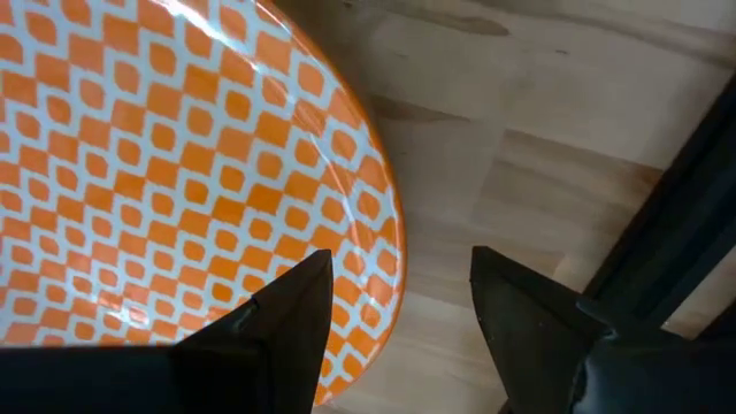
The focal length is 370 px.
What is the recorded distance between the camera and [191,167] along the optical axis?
14.7 centimetres

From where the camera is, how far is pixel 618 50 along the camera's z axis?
0.393 ft

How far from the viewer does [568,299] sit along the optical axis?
0.073 m

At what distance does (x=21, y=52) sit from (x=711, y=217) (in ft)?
0.839

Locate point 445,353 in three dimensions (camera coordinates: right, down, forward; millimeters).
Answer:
(40, 74, 190)

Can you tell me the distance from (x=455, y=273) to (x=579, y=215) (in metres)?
0.055

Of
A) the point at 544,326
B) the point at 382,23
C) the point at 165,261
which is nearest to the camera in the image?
the point at 544,326

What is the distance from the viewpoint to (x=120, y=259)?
0.170 metres

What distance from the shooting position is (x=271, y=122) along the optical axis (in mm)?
134

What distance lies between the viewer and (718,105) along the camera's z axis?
0.121 m

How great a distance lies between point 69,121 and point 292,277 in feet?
0.405

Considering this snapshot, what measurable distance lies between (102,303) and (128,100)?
103mm

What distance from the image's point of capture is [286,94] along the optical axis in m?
0.128

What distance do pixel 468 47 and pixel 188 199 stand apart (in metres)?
0.122

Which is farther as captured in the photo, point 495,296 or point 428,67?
point 428,67

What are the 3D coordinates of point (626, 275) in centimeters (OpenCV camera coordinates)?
(10.6, 2.8, 15.3)

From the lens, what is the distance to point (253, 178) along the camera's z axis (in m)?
0.146

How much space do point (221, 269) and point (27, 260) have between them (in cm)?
9.0

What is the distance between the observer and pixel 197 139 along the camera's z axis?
0.464ft

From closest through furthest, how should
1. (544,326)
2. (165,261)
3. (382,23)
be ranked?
(544,326), (382,23), (165,261)

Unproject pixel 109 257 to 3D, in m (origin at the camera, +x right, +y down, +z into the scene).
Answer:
(-0.117, 0.022, 0.169)

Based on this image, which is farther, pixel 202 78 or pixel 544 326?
pixel 202 78
